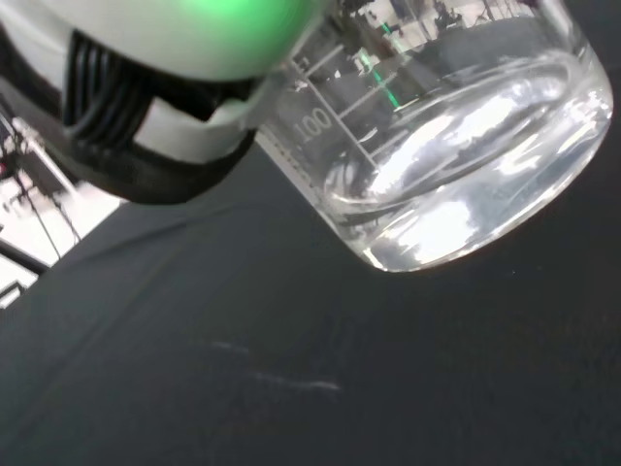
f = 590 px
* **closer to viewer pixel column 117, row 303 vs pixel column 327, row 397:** pixel column 327, row 397
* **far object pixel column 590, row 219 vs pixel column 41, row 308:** pixel column 41, row 308
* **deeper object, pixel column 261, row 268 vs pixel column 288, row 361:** pixel column 261, row 268
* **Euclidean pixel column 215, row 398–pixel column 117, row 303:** 21.9 cm
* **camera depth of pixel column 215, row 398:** 30.7 cm
